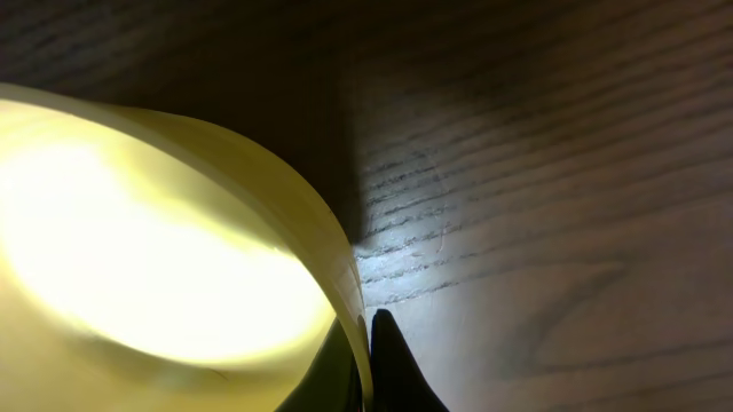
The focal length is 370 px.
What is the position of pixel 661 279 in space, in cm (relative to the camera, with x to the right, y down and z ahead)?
(10.1, 2.6, 12.4)

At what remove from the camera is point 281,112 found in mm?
92

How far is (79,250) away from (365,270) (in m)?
0.084

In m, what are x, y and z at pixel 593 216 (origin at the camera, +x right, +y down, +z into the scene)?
(0.070, 0.004, 0.111)

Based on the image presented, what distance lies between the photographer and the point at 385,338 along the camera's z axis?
78 mm

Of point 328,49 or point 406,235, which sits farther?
point 406,235

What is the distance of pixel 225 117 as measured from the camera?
9.2 centimetres

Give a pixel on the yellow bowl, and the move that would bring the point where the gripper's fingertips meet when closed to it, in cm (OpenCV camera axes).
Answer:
(173, 264), offset (-5.6, -1.7, 1.4)

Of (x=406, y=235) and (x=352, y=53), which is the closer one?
(x=352, y=53)

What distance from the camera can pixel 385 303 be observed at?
0.121 metres

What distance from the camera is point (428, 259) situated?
0.115 m

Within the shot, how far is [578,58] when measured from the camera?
9.1 centimetres

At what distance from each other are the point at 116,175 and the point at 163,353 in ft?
0.216

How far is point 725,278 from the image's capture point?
126mm

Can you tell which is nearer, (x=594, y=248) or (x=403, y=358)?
(x=403, y=358)

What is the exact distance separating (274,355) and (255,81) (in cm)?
8.7

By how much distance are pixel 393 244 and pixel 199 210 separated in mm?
55

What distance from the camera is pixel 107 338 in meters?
0.123
